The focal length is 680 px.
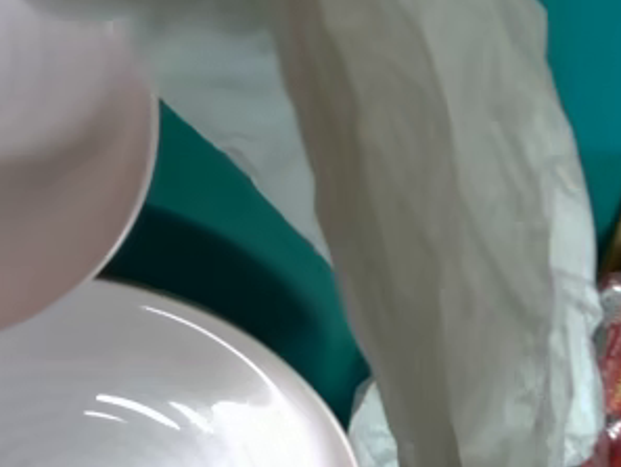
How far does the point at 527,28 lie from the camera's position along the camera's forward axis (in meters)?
0.164

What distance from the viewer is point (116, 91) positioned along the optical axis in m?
0.182

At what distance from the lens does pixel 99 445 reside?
233 millimetres

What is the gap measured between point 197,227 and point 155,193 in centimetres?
1.5

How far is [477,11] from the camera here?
153 millimetres

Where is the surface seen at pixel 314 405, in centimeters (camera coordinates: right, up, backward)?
(0.2, -5.4, -21.6)

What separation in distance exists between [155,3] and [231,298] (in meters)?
0.094

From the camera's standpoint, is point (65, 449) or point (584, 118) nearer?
point (584, 118)

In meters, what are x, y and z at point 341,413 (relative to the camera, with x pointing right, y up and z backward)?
(0.011, -0.062, -0.235)

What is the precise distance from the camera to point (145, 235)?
0.210 meters

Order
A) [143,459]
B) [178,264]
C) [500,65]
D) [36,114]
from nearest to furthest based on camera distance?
[500,65] < [36,114] < [178,264] < [143,459]

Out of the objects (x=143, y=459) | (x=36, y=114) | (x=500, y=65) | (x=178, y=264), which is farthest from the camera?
(x=143, y=459)

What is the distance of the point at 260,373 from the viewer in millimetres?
217

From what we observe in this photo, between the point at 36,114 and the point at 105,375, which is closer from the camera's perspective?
the point at 36,114

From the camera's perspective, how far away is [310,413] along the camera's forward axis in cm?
21.9

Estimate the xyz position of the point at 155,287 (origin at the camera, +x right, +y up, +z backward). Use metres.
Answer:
(-0.045, -0.016, -0.215)

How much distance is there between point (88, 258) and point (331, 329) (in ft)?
0.278

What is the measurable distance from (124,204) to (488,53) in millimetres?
88

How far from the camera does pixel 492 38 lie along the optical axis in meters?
0.155

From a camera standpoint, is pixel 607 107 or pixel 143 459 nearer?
pixel 607 107

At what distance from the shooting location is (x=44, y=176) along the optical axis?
7.61 inches

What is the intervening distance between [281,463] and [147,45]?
0.471 feet

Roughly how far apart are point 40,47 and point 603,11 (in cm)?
15.1
